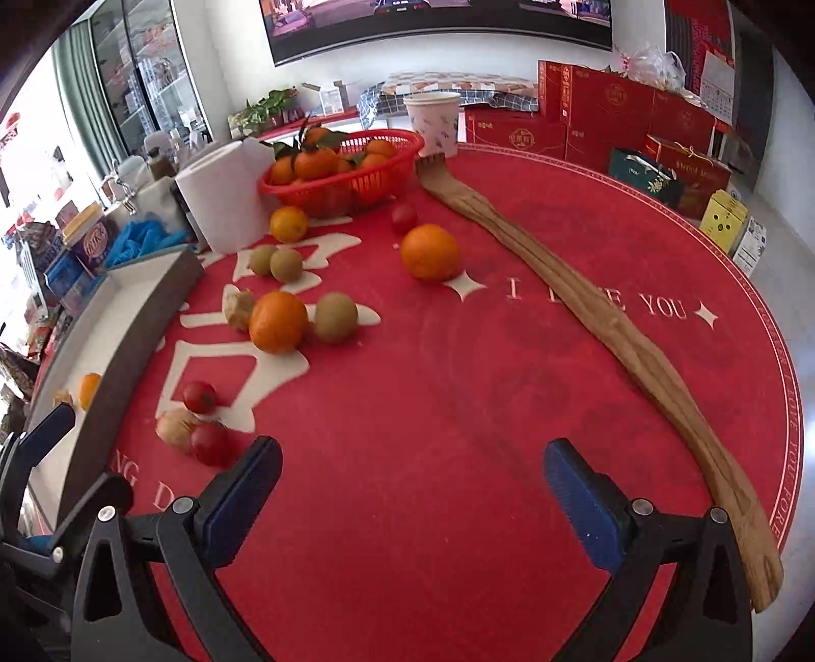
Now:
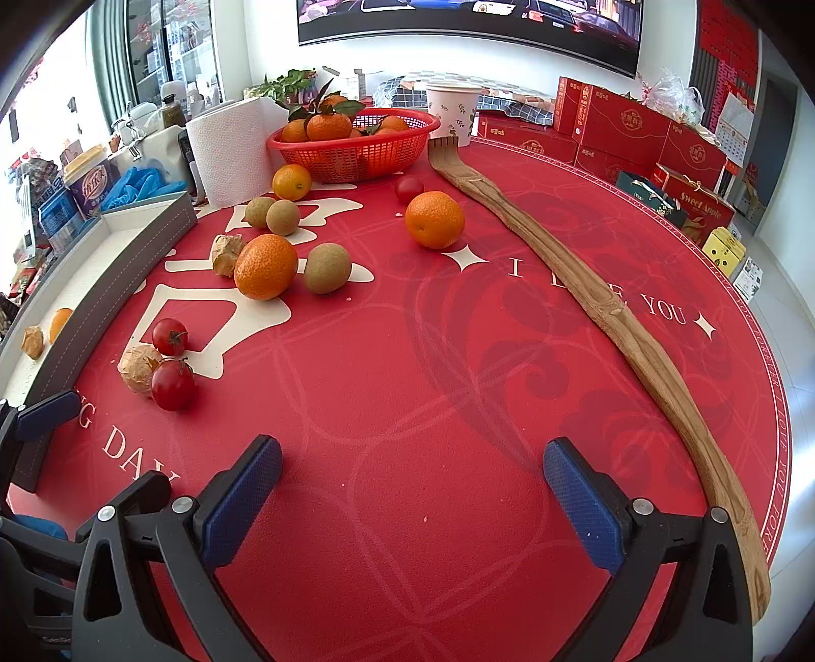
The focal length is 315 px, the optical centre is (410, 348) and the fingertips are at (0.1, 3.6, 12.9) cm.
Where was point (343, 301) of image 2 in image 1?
[355, 346]
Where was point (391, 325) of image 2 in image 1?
[401, 364]
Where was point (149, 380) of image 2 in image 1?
[188, 440]
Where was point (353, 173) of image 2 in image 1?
[346, 206]
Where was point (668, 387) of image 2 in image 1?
[667, 392]
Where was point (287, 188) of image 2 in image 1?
[285, 232]
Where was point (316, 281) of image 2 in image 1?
[327, 334]
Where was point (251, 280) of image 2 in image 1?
[266, 339]
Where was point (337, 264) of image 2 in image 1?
[345, 315]
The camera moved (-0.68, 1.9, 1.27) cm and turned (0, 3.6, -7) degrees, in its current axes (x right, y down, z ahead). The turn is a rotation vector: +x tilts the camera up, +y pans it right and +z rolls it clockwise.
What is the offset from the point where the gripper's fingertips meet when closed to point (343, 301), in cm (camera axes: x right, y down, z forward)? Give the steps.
In image 1: (355, 346)
Lens distortion: small
With the camera's turn undone = (355, 346) rotated by (0, -3.6, 7) degrees = (335, 338)
Shift in y = 338 - 301 = 37 px
Pixels from centre = 338 - 348 = -10 px
Depth = (focal length * move down - pixels from centre * move ahead) / shift = (315 * 1.9 - (-10) * 1.27) / 37 = (598.5 - (-12.7)) / 37 = 611.2 / 37 = 16.5 cm
Right of the camera = (x - centre x) * depth / focal length = (343 - 410) * 16.5 / 315 = -3.5 cm
Down from the camera = (y - centre y) * depth / focal length = (301 - 348) * 16.5 / 315 = -2.5 cm
Offset = (right, down, depth) - fingertips = (-3.5, -2.5, 16.5) - (0.1, 3.6, 12.9) = (-3.6, -6.1, 3.6) cm
Between the fingers? no
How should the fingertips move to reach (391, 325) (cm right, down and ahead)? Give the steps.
In image 1: (401, 364)
Lens distortion: small
With the camera's turn undone = (401, 364) rotated by (0, -3.6, 7) degrees = (379, 362)
Shift in y = 362 - 325 = 37 px
Pixels from centre = 362 - 348 = 14 px
Depth = (focal length * move down - pixels from centre * move ahead) / shift = (315 * 1.9 - 14 * 1.27) / 37 = (598.5 - 17.78) / 37 = 580.72 / 37 = 15.7 cm
Right of the camera = (x - centre x) * depth / focal length = (391 - 410) * 15.7 / 315 = -0.9 cm
Down from the camera = (y - centre y) * depth / focal length = (325 - 348) * 15.7 / 315 = -1.1 cm
Offset = (right, down, depth) - fingertips = (-0.9, -1.1, 15.7) - (0.1, 3.6, 12.9) = (-1.0, -4.7, 2.8) cm
Between the fingers? no
